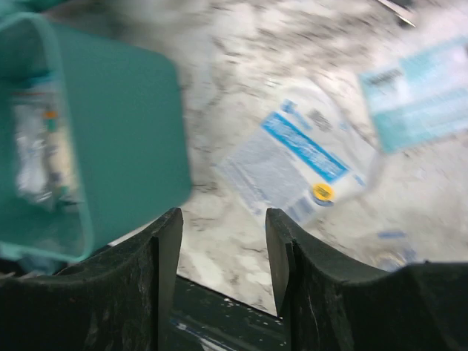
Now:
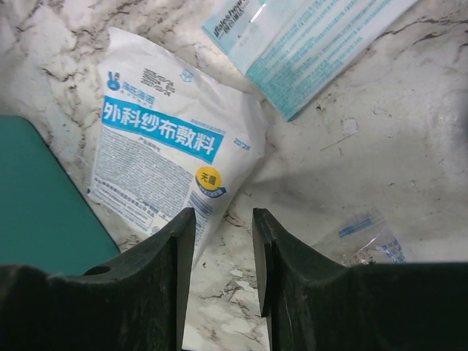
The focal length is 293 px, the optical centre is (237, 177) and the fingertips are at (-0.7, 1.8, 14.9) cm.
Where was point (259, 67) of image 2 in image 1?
[385, 116]
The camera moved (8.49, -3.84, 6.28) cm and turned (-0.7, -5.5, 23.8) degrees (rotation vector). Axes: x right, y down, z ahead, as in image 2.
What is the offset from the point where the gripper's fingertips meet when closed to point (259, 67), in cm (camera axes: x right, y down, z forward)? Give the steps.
Match in image 1: (385, 116)
Lens distortion: small
Corrected for the turn = (385, 116) rotated by (0.7, 5.5, -23.8) degrees = (381, 46)
Shift in x = 381 - 259 = 122 px
Pixels from centre = 381 - 237 = 144 px
Depth = (focal length * move right - pixels from centre * move ahead) / shift = (293 * 8.49 - 144 * 6.28) / 122 = (2487.57 - 904.32) / 122 = 1583.25 / 122 = 13.0 cm
Right of the camera = (x - centre x) * depth / focal length = (259 - 237) * 13.0 / 293 = 1.0 cm
Down from the camera = (y - centre y) * depth / focal length = (67 - 177) * 13.0 / 293 = -4.9 cm
From the fingertips = (right, down, depth) - fingertips = (1.0, -4.9, 13.0) - (-0.7, 1.8, 14.9) = (1.7, -6.7, -1.9) cm
Would the fingertips close on that exact spot? no
